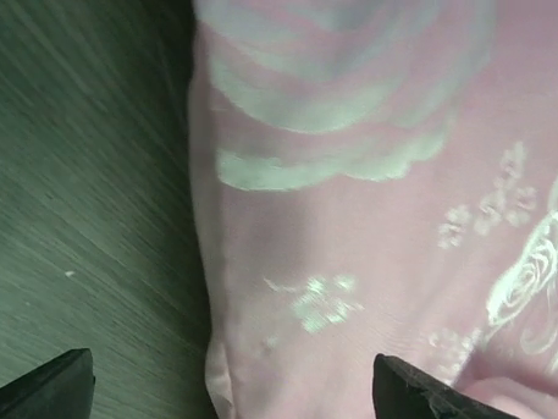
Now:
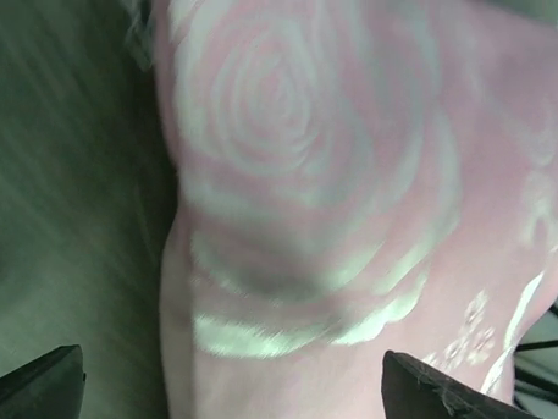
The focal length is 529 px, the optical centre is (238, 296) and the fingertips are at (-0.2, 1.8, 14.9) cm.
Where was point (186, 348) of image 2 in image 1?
[212, 190]
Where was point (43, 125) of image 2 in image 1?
out of view
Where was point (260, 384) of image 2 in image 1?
[284, 219]
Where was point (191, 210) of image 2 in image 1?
[203, 24]
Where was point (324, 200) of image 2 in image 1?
[342, 23]
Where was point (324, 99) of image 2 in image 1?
out of view
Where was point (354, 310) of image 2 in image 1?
[378, 143]
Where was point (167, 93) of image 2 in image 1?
out of view
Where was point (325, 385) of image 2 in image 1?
[350, 225]
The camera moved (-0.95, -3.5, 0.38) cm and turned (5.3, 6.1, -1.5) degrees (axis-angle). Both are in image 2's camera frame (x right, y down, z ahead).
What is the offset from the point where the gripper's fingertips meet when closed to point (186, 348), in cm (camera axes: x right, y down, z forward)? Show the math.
Match in image 1: (212, 190)
Lens distortion: small
With the camera's turn undone = (212, 190) rotated by (-5.3, -6.1, 1.5) degrees = (158, 238)
Parallax in y = 238 - 348 = -110 px
Pixels from centre = 238 - 296 = -58 px
Depth = (focal length * move down - pixels from centre * move ahead) / parallax = (529 * (-3.5) - (-58) * 0.38) / (-110) = (-1851.5 - (-22.04)) / (-110) = -1829.46 / (-110) = 16.6 cm
Right of the camera = (x - centre x) * depth / focal length = (186 - 238) * 16.6 / 529 = -1.6 cm
Down from the camera = (y - centre y) * depth / focal length = (348 - 296) * 16.6 / 529 = 1.6 cm
Offset = (right, down, depth) - fingertips = (-1.6, 1.6, 16.6) - (-0.2, 1.8, 14.9) = (-1.4, -0.2, 1.7) cm
Would closing now pinch that exact spot? maybe
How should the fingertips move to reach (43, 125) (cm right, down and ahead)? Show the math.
Match in image 1: out of view, so can't triangulate
Estimated depth ~ 14.4 cm
Right of the camera = (x - centre x) * depth / focal length = (43 - 238) * 14.4 / 529 = -5.3 cm
Down from the camera = (y - centre y) * depth / focal length = (125 - 296) * 14.4 / 529 = -4.7 cm
Offset = (right, down, depth) - fingertips = (-5.3, -4.7, 14.4) - (-0.2, 1.8, 14.9) = (-5.1, -6.5, -0.5) cm
Would closing now pinch that exact spot? no
